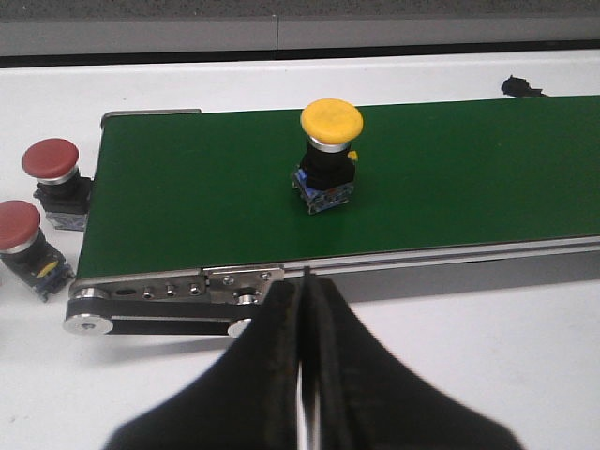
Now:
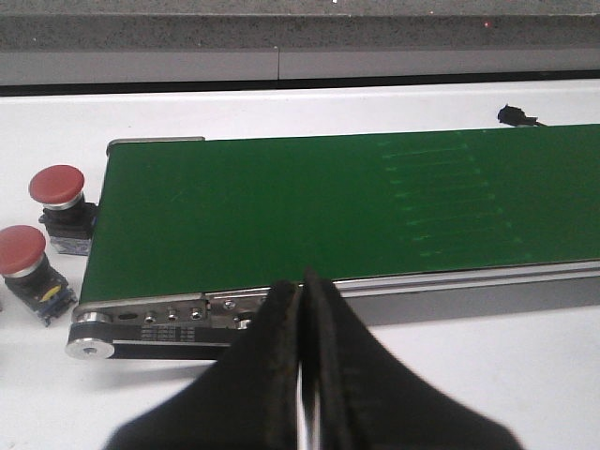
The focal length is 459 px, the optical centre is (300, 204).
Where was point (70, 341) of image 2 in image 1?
[68, 317]
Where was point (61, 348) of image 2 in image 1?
[59, 323]
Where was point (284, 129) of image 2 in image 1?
[283, 102]
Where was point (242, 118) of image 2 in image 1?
[239, 90]
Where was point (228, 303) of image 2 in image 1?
[227, 278]
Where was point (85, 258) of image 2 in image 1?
[82, 233]
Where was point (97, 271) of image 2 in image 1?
[93, 247]
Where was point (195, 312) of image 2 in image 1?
[194, 288]
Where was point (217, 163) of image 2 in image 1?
[214, 136]
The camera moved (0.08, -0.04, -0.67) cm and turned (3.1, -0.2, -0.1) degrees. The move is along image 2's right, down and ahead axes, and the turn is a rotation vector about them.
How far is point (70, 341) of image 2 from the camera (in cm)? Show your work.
Match in image 1: (68, 317)
Lens distortion: small
Without the rotation = (68, 317) rotated by (-3.1, 0.2, 0.1) degrees = (66, 343)
Shift in x = 66 - 70 = -4 px, too small to triangulate
Depth by eye ≈ 27.0 cm
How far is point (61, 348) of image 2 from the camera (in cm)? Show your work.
Match in image 1: (59, 323)
Lens distortion: small
Without the rotation = (59, 323) rotated by (-3.1, 0.2, 0.1) degrees = (57, 349)
Shift in x = 57 - 61 = -4 px, too small to triangulate
Depth by eye ≈ 33.7 cm
